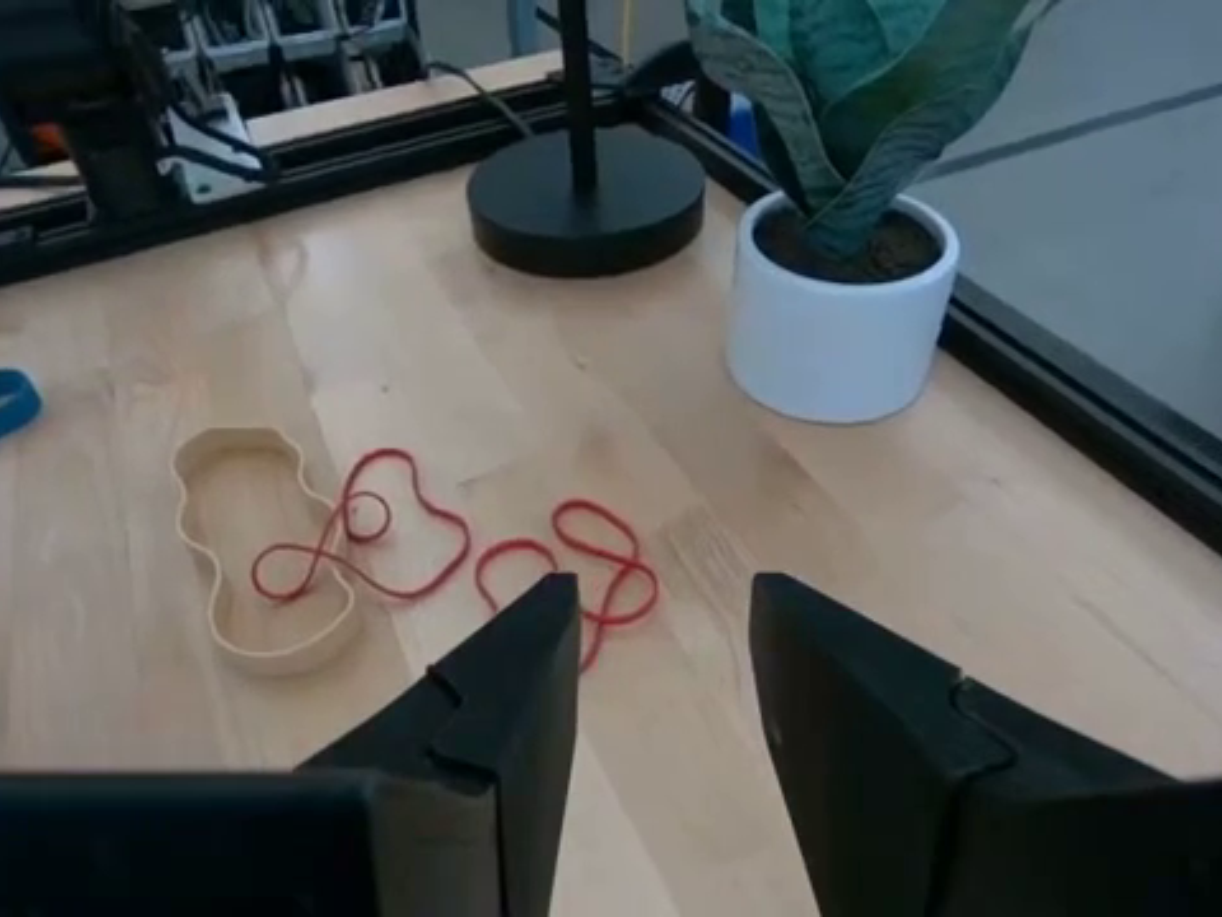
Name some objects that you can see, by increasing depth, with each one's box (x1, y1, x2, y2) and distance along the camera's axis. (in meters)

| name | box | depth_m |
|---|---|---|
| green leafy plant | [687, 0, 1059, 260] | 0.301 |
| white plant pot | [726, 194, 960, 423] | 0.361 |
| beige rubber band | [173, 428, 362, 675] | 0.394 |
| black round stand | [466, 127, 705, 278] | 0.492 |

